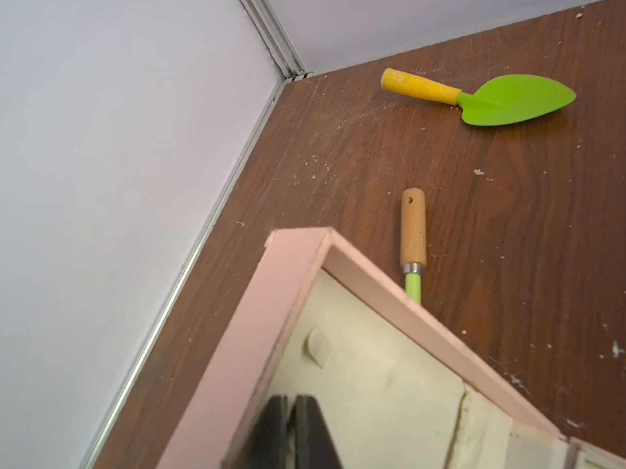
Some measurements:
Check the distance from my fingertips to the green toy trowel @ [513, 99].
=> About 39.1 centimeters from the green toy trowel @ [513, 99].
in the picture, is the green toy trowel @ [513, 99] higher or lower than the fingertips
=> In the picture, the green toy trowel @ [513, 99] appears higher than the fingertips.
